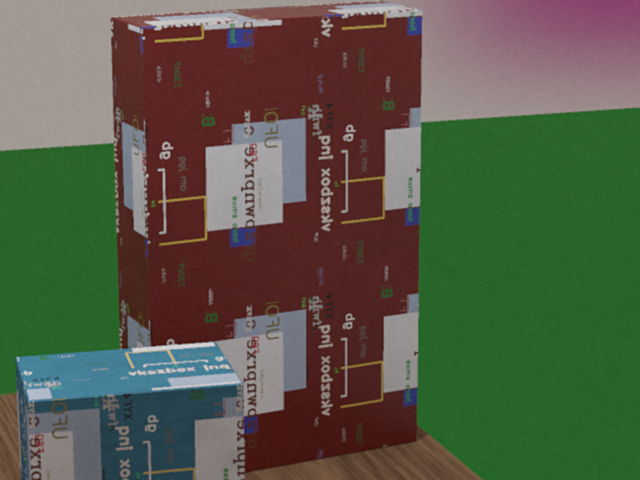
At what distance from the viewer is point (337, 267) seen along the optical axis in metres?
1.127

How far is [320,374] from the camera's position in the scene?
1139mm

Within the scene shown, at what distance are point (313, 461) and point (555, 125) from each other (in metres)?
4.805

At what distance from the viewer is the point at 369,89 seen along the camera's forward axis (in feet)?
3.639

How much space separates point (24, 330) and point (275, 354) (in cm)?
264.1

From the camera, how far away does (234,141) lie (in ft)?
3.531

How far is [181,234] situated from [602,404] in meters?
2.282

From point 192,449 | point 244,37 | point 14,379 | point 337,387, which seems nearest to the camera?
point 192,449

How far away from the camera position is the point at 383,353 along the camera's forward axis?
1.156 meters

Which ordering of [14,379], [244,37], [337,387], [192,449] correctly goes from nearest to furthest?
1. [192,449]
2. [244,37]
3. [337,387]
4. [14,379]

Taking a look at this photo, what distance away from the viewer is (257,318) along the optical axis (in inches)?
43.69

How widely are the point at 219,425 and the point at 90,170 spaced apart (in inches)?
174.44

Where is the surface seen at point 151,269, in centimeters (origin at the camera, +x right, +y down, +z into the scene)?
(-9.9, 1.7, 107.1)

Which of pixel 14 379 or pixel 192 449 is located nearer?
pixel 192 449

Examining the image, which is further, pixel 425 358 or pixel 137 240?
pixel 425 358

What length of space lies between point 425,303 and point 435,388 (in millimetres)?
557

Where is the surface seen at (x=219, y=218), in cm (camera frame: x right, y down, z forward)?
(-6.0, -1.3, 108.3)

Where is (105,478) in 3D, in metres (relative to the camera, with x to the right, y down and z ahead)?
(-0.096, 0.107, 0.813)

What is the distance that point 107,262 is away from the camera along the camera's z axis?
421.4cm

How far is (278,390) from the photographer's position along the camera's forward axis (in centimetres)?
112.8

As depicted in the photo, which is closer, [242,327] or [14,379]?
[242,327]

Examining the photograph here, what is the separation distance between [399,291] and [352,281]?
0.035 metres

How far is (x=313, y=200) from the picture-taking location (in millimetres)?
1109
